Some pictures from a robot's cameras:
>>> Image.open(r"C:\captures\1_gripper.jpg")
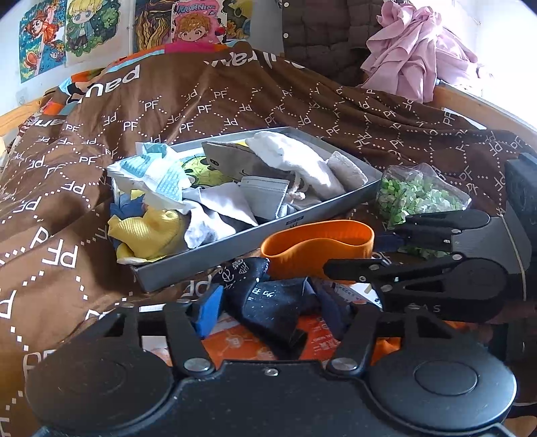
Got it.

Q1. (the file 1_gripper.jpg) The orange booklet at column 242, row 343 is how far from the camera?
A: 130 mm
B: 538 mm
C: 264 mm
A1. A

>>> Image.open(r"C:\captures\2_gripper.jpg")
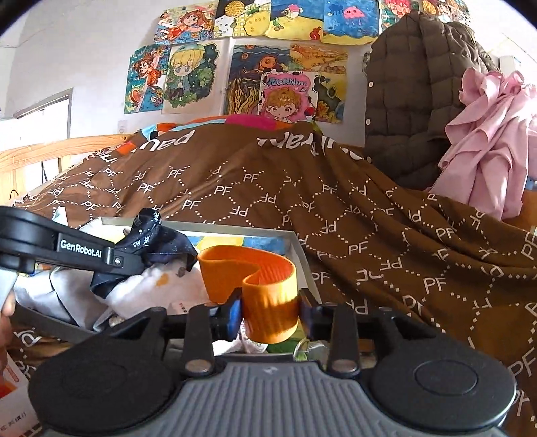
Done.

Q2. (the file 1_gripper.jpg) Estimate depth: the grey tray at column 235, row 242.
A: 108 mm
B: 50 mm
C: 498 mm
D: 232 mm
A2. D

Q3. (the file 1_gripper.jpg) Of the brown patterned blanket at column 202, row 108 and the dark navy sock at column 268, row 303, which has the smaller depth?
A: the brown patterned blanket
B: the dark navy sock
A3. B

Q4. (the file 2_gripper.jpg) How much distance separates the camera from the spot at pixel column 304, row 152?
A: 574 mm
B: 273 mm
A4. A

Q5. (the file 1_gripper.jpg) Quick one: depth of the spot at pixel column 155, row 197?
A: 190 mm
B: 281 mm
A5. A

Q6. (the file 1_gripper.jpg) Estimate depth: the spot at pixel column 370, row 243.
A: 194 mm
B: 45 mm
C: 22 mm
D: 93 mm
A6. A

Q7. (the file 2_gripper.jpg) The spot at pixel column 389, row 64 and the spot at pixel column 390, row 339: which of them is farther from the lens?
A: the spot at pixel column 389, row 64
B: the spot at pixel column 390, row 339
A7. A

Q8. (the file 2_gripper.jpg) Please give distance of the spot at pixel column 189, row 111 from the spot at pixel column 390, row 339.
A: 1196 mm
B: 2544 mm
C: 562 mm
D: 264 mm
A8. A

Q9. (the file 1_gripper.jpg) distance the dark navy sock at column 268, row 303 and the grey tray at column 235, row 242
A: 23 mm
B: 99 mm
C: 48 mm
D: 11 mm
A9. B

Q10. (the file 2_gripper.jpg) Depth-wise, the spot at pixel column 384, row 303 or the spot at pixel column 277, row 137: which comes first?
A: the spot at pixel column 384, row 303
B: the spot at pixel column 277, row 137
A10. A

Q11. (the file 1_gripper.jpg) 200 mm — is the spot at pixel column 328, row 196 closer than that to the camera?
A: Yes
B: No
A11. B

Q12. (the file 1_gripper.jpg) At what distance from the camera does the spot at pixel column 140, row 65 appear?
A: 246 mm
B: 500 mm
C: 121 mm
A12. B

